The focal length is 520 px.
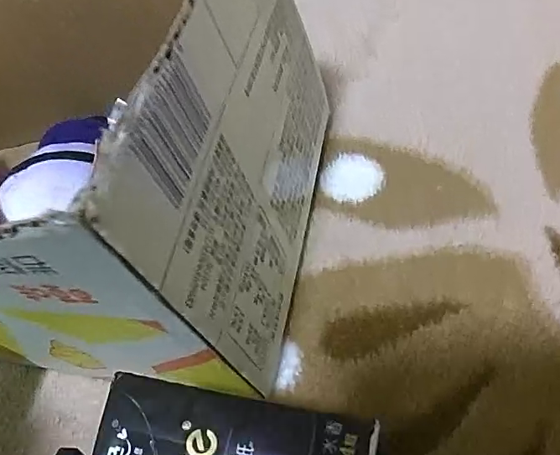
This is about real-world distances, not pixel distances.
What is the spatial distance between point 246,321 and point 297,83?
3.74 inches

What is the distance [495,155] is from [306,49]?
88 mm

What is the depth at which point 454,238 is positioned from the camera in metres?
0.18

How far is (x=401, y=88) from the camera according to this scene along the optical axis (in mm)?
246

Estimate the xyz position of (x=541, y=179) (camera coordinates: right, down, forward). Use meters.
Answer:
(0.105, -0.023, 0.190)

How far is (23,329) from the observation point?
14.9 cm

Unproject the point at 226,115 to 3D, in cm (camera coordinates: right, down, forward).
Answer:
(-1.3, -3.0, 13.3)

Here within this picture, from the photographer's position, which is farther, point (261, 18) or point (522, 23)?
point (522, 23)

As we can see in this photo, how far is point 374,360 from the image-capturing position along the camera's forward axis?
0.544ft

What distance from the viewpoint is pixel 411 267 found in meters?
0.18

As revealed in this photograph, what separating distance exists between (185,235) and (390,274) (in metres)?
0.09

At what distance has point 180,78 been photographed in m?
0.11

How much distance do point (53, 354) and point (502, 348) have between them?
0.511ft

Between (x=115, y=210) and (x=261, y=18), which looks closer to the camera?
(x=115, y=210)

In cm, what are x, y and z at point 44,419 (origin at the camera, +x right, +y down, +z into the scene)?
(-9.7, 7.7, 18.8)

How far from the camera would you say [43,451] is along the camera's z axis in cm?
17.8

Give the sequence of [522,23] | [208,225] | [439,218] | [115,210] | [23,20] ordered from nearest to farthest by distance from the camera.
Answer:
[115,210], [208,225], [439,218], [23,20], [522,23]

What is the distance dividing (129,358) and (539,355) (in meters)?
0.13

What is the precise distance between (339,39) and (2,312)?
233 mm

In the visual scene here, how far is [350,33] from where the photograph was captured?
0.29 m

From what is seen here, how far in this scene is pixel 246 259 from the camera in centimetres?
14.6

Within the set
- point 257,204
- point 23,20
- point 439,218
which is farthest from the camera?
point 23,20
